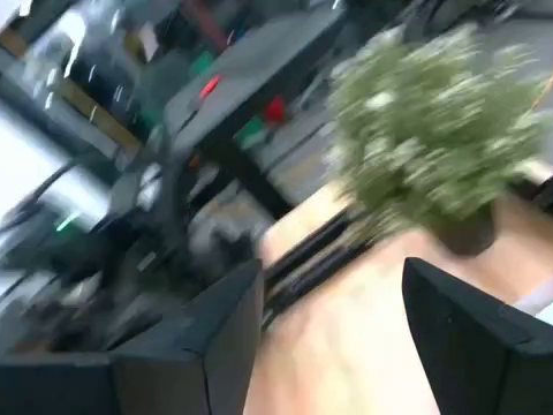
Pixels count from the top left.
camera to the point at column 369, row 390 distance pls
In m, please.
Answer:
0.342 metres
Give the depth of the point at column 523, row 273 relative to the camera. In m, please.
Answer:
0.320 metres
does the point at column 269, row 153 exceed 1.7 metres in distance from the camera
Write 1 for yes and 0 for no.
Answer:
1
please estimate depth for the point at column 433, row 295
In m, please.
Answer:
0.081 metres
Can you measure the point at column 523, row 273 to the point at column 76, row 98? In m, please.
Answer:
3.408 metres
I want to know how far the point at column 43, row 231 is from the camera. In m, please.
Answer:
0.318 metres
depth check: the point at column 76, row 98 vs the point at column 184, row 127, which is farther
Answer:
the point at column 76, row 98
